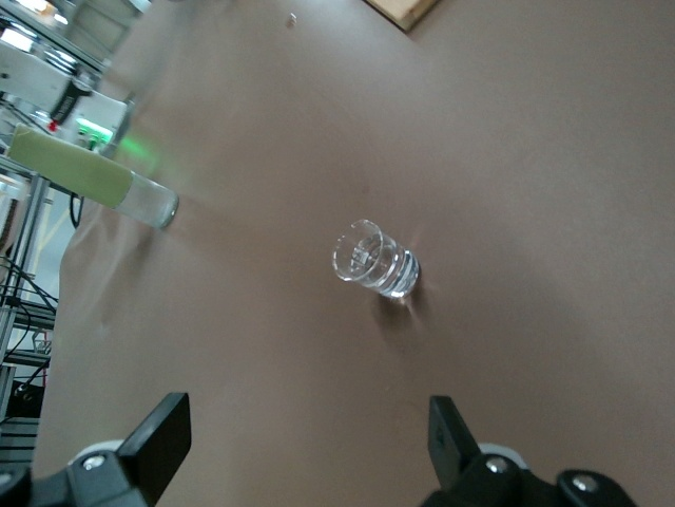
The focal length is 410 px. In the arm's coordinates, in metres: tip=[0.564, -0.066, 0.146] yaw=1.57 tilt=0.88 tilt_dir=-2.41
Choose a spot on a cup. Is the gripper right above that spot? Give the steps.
Cup: pixel (369, 259)
Going straight down, the gripper lands at: (471, 428)
Error right in the picture: about -0.051 m
Error up in the picture: about 0.132 m
Picture right, in the arm's axes = (cos(yaw), sin(yaw)) = (cos(1.57), sin(1.57)) = (0.001, 1.000)
Picture up, in the arm's axes = (-sin(yaw), cos(yaw)) = (-1.000, 0.001)
Move = error right * picture right + error up * picture up = -0.051 * (0.001, 1.000) + 0.132 * (-1.000, 0.001) = (-0.132, -0.051) m
New position = tip + move = (0.564, -0.066) + (-0.132, -0.051) = (0.432, -0.117) m
Distance to move = sqrt((-0.132)^2 + (-0.051)^2) = 0.142 m
Lined up (within 0.02 m)? 0.142 >= 0.02, so no
